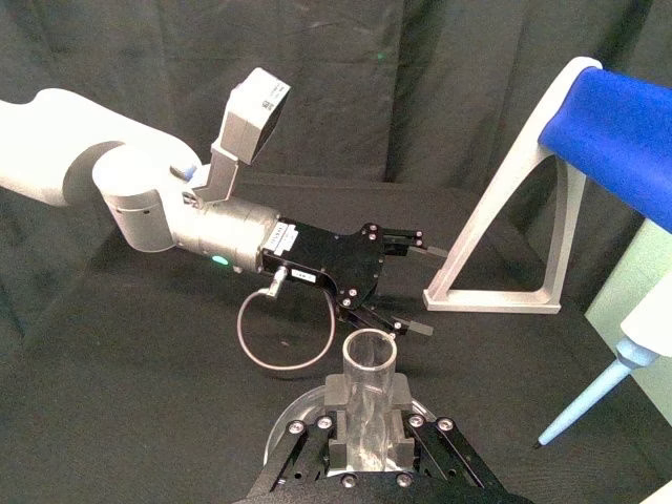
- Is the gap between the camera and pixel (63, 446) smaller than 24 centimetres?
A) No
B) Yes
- A
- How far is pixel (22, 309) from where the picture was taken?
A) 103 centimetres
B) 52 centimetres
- A
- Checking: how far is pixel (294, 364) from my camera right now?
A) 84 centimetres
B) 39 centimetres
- B
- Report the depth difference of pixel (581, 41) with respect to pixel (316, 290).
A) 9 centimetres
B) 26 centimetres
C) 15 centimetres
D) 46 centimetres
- C
